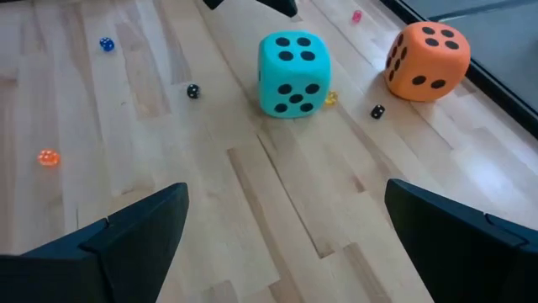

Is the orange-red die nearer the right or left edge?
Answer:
right
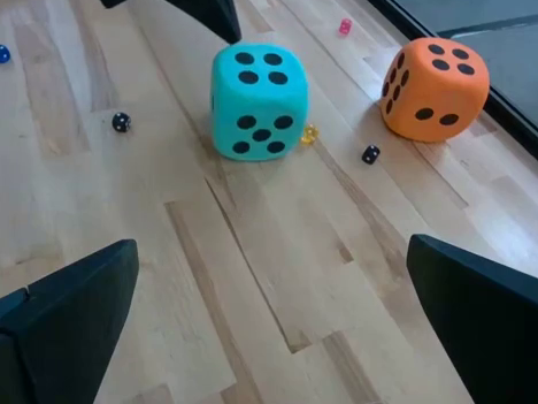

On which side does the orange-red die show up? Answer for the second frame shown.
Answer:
right
